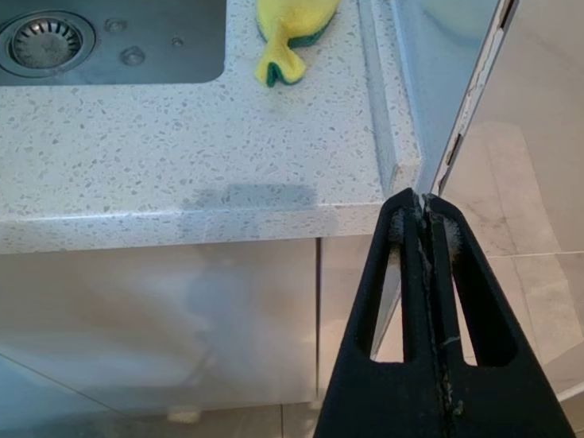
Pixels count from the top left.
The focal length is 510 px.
<question>how far apart pixel (583, 130) and pixel (279, 60)
Answer in mm.</question>
<answer>194 millimeters</answer>
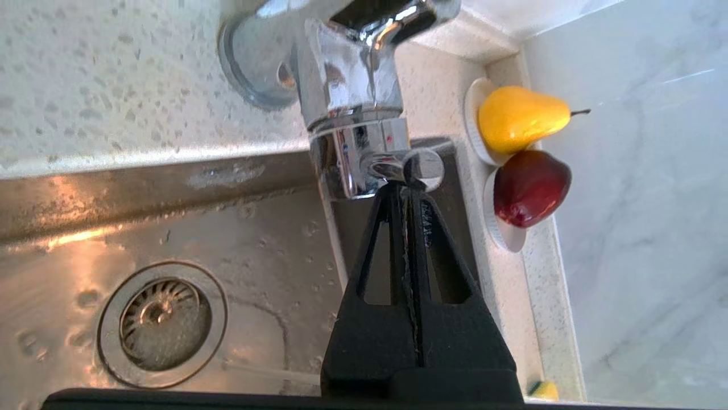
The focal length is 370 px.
<question>how far apart pixel (515, 208) and pixel (591, 227)
Answer in mm.</question>
<answer>125 millimeters</answer>
